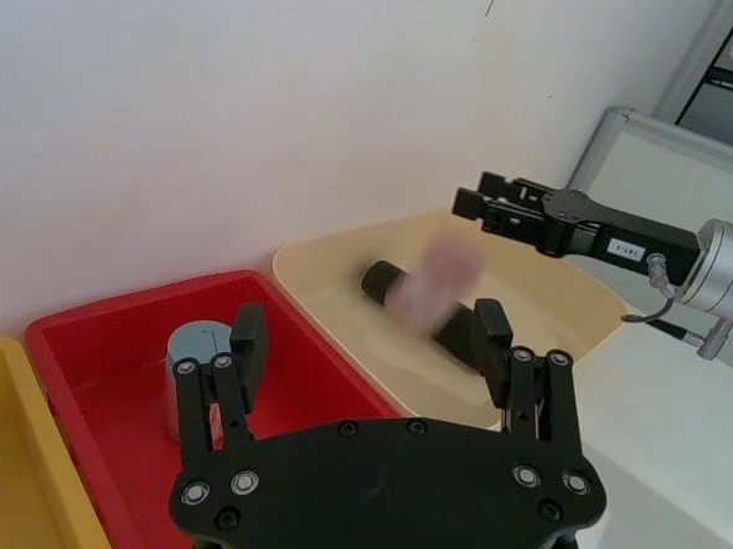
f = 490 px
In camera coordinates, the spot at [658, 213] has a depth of 79.5 centimeters.
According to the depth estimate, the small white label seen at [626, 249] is 31.8 centimeters from the camera.
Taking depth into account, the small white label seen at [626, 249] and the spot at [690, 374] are 41.5 centimeters apart.
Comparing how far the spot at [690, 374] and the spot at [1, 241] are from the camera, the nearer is the spot at [1, 241].
